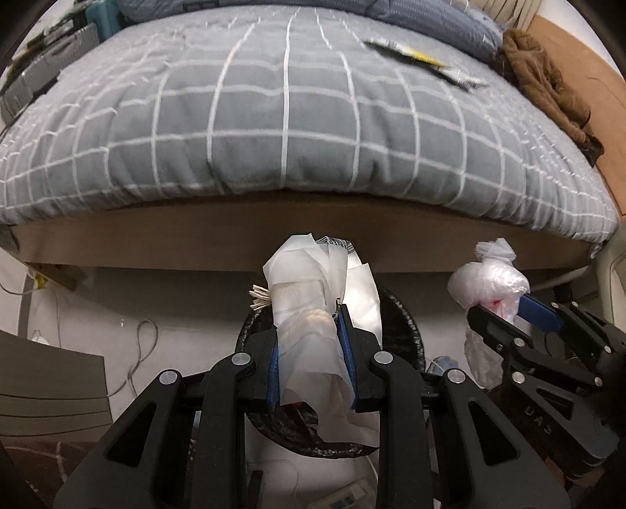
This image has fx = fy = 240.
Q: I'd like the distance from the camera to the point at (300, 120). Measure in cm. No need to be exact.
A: 14
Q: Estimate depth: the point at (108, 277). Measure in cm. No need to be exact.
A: 56
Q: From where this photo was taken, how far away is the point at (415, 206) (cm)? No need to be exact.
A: 22
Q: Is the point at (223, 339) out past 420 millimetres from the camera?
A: Yes.
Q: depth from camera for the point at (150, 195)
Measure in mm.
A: 155
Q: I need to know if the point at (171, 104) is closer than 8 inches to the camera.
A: Yes.
